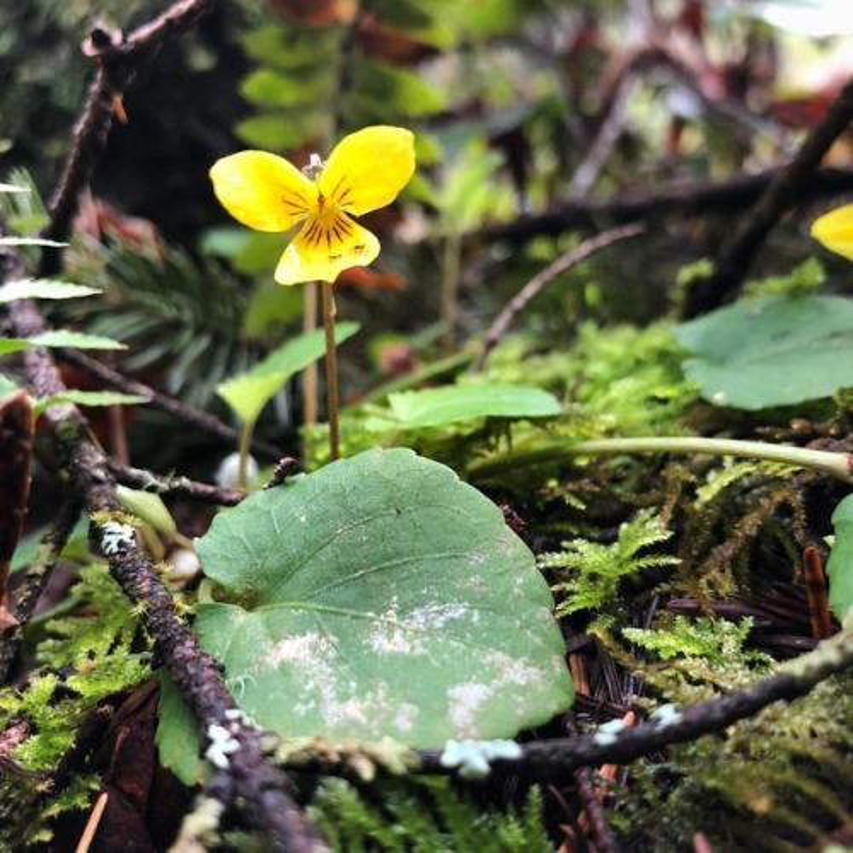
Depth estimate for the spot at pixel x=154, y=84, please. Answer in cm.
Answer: Looks like 23.7cm.
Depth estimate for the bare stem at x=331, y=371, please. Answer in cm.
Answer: Looks like 14.4cm.
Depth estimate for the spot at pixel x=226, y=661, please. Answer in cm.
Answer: Looks like 12.0cm.
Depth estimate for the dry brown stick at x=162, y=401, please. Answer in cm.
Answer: Looks like 17.0cm.
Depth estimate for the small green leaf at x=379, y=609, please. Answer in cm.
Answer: Looks like 12.0cm.
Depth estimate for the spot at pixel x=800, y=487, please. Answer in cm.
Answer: Looks like 14.1cm.
